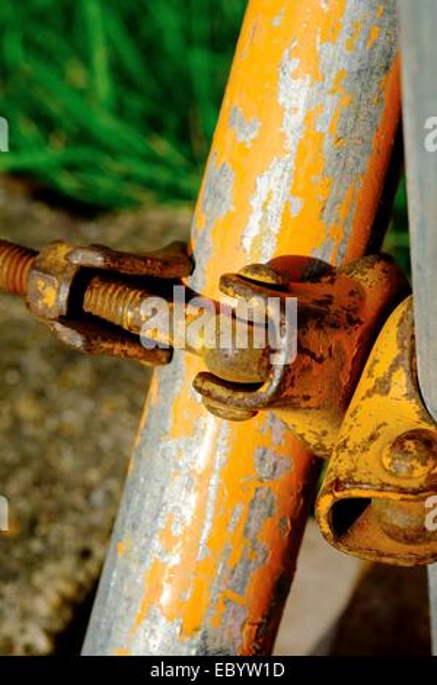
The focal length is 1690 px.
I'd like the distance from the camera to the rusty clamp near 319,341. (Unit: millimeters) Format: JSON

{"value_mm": 456}

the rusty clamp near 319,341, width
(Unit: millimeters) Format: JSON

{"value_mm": 55}

